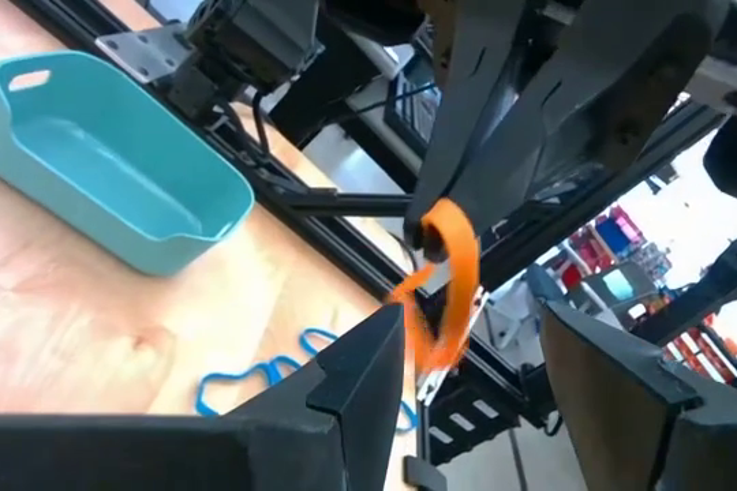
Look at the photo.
quick one: wrist camera frame, up or down for the fingers to point at the teal basket seen at (x=96, y=152)
up
does the gripper need to shift left to line up with the teal basket seen at (x=96, y=152)
(yes/no)
yes
Forward distance along the approach axis, fingertips to the teal basket seen at (x=96, y=152)?
9.6 inches
